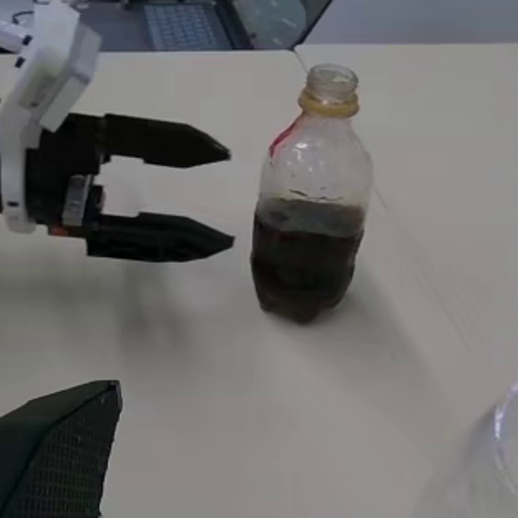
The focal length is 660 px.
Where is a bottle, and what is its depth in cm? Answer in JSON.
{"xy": [316, 188], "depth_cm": 36.2}
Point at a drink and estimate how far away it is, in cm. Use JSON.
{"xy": [307, 241], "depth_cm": 38.2}
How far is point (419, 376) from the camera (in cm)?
41.4
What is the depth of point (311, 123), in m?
0.356
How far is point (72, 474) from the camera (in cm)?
8.2
